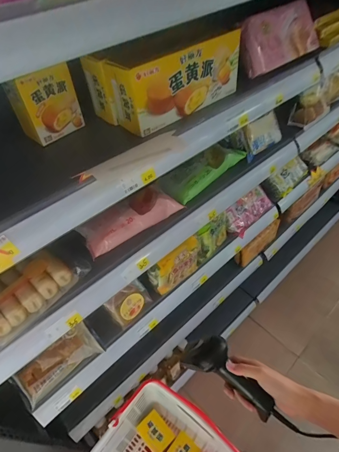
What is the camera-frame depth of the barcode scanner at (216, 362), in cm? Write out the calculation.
Edges: (187, 345), (275, 406)
True size parallel to the image plane: about 18.3 cm
Size in pixels = sqrt((275 - 187)^2 + (406 - 345)^2) = 107 px
Focal length: about 290 px
Distance from the camera = focal length * true size / size in pixels = 290 * 18.3 / 107 = 49.6 cm
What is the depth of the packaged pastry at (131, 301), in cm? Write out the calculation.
Edges: (112, 317), (146, 290)
True size parallel to the image plane: about 10.8 cm
Size in pixels = sqrt((146 - 112)^2 + (317 - 290)^2) = 43 px
Distance from the camera = focal length * true size / size in pixels = 290 * 10.8 / 43 = 72.8 cm
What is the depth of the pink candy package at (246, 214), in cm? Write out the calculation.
Edges: (265, 192), (227, 230)
True size parallel to the image plane: about 15.8 cm
Size in pixels = sqrt((265 - 227)^2 + (230 - 192)^2) = 54 px
Distance from the camera = focal length * true size / size in pixels = 290 * 15.8 / 54 = 84.9 cm
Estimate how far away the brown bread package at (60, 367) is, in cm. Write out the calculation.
Edges: (22, 392), (92, 335)
True size parallel to the image plane: about 19.7 cm
Size in pixels = sqrt((92 - 22)^2 + (392 - 335)^2) = 90 px
Distance from the camera = focal length * true size / size in pixels = 290 * 19.7 / 90 = 63.5 cm
